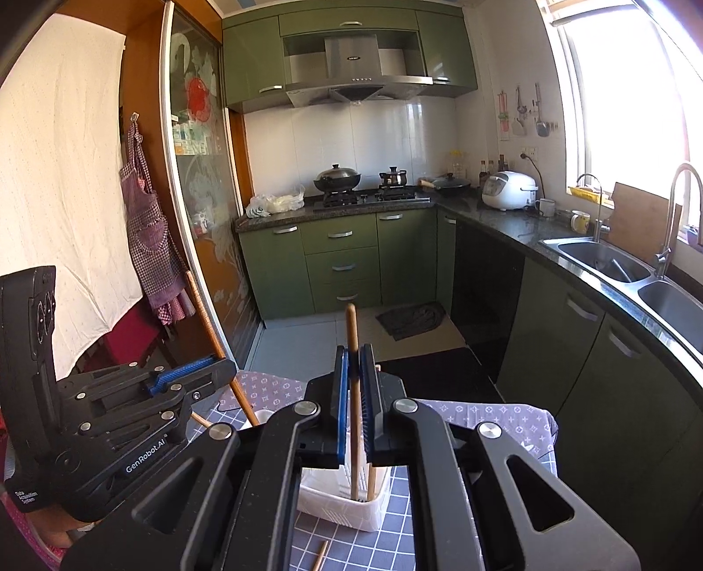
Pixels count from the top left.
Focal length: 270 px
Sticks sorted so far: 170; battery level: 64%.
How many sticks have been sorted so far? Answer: So far, 170 sticks have been sorted.
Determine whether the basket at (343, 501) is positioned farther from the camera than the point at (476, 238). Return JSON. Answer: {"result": false}
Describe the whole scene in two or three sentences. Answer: This is a kitchen with green cabinets, a dark countertop, a gas stove under a range hood, and a double sink by a bright window. In the foreground, black grippers reach over a table with a blue and white grid pattern, where a white basket holds wooden sticks. An apron and a pale cloth hang on the left.
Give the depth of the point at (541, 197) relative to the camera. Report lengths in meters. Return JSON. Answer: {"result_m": 1.24}
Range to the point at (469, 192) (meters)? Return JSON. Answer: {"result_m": 1.70}
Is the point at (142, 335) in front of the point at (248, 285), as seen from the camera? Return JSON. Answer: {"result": true}
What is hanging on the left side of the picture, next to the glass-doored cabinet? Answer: A checked apron
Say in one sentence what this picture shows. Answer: A gripper holds a wooden stick over a white basket on a checked surface, in a kitchen with green cabinets.
